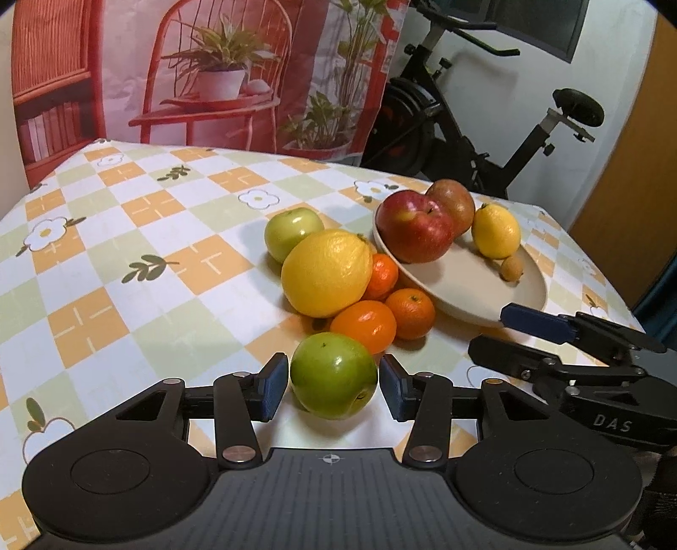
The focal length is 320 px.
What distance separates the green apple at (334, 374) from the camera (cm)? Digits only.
12.9
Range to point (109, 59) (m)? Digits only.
0.380
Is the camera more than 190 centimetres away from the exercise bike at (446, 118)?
no
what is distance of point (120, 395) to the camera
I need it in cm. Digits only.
13.8
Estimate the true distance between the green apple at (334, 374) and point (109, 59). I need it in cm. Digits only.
70.0
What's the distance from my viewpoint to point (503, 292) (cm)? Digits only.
27.2
